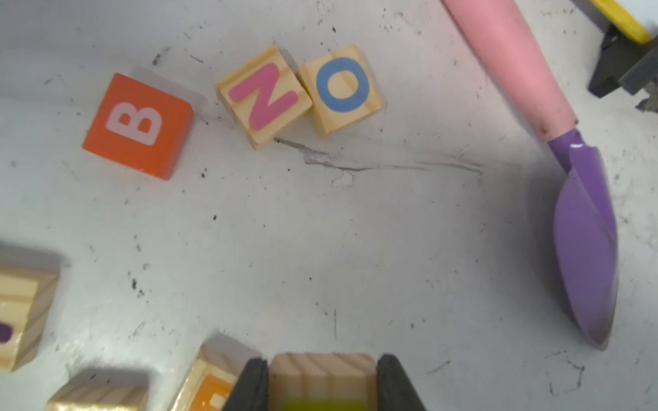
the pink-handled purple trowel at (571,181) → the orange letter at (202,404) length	18cm
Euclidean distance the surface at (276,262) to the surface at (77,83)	11cm
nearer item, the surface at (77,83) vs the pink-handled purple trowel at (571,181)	the surface at (77,83)
